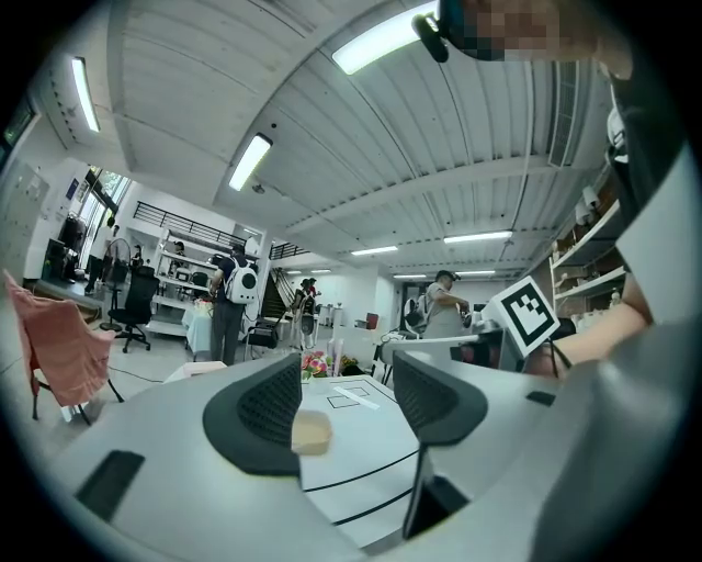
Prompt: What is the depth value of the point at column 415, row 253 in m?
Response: It's roughly 4.23 m from the lens.

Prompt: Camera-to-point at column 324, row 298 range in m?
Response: Around 4.86 m.

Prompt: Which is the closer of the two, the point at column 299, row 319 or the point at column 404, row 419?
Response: It looks like the point at column 404, row 419 is nearer.

